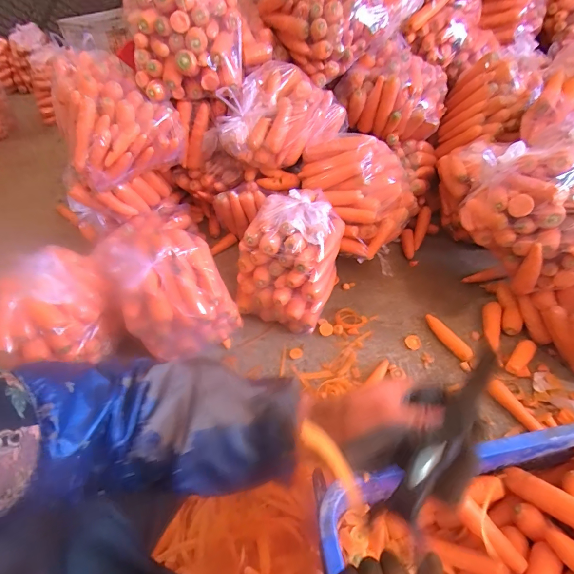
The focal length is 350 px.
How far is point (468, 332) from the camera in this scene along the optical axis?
0.976 metres

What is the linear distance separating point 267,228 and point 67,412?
2.145 ft

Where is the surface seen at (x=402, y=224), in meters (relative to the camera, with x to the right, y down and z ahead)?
(0.331, -0.179, 1.013)

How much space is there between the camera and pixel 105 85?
931 mm

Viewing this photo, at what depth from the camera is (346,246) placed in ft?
3.310

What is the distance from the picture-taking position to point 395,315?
99.7cm

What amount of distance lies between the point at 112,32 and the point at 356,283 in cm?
222.1

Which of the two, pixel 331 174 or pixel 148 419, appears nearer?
pixel 148 419

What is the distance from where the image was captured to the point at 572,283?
791mm

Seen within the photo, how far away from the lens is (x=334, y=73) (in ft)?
3.143

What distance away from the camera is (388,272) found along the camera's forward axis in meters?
1.048

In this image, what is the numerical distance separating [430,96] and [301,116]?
411 mm

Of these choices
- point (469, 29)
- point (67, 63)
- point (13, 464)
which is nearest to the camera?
point (13, 464)

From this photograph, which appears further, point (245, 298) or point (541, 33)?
point (541, 33)

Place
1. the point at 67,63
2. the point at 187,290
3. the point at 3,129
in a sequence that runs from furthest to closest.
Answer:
the point at 3,129
the point at 67,63
the point at 187,290

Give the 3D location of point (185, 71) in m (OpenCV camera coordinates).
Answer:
(-0.256, -0.545, 0.892)

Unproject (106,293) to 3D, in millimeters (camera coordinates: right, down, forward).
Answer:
(-427, 14, 833)

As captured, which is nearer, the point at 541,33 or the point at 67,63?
the point at 67,63

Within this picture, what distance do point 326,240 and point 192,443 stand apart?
2.093 feet

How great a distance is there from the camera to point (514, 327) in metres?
0.915

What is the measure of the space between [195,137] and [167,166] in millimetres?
124

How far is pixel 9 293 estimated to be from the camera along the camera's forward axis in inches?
29.47

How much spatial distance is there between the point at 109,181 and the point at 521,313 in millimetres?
1166
